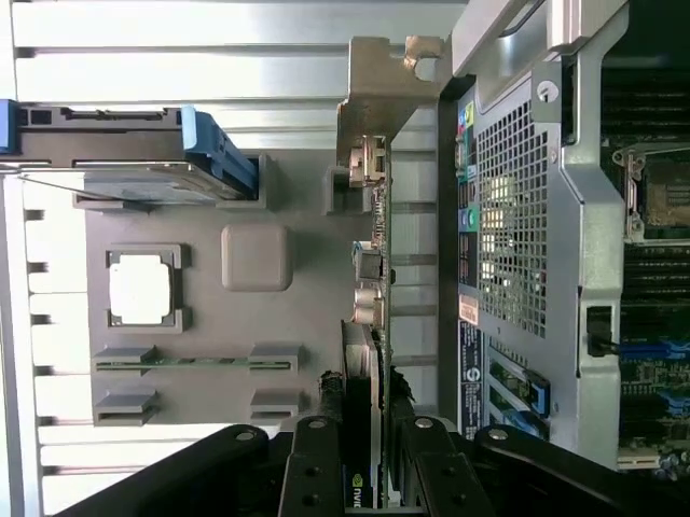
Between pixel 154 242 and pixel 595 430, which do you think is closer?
pixel 595 430

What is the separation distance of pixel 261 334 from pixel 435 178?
0.179 m

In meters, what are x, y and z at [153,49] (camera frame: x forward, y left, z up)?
(0.317, 0.144, 0.162)

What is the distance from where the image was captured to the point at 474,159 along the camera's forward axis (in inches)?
10.84

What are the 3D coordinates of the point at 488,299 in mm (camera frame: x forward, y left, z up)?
(257, -88, -22)

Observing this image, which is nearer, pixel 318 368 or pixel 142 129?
pixel 142 129

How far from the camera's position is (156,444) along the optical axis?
331mm

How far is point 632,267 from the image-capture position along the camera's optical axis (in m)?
0.313

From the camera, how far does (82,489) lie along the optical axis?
1.093 ft

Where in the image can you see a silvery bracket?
[381, 97]

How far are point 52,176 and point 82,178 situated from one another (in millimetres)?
12

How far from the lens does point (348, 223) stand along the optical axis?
32.1 cm

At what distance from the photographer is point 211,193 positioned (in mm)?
248

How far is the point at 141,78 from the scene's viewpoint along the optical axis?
1.042 feet

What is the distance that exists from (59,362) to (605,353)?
0.365 meters

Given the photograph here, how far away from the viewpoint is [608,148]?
0.309 metres

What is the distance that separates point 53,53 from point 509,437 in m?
0.392

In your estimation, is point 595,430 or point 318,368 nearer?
point 595,430
